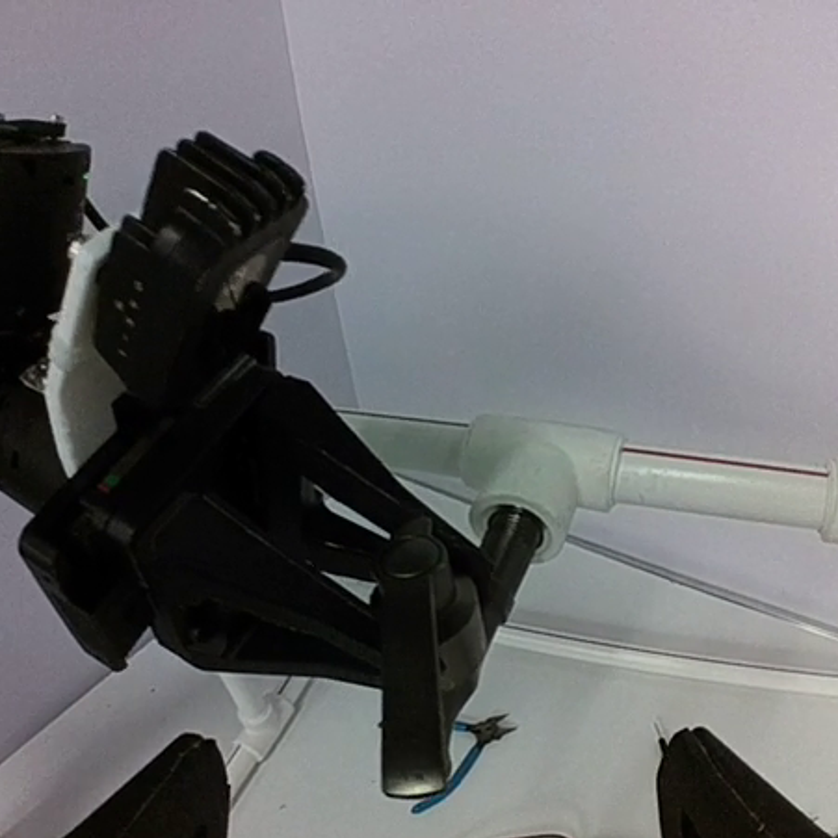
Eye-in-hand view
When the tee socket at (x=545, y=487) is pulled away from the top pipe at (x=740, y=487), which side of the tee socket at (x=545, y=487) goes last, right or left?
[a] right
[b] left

[a] right

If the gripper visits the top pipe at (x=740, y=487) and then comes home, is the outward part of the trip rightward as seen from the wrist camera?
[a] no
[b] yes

[b] yes

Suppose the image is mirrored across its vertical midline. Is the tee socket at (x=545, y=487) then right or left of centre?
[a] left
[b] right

[a] left

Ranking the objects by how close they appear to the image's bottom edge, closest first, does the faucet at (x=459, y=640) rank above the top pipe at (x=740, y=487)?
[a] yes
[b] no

[a] yes

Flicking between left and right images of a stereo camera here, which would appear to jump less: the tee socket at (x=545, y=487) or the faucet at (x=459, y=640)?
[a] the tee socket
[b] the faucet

[a] the tee socket

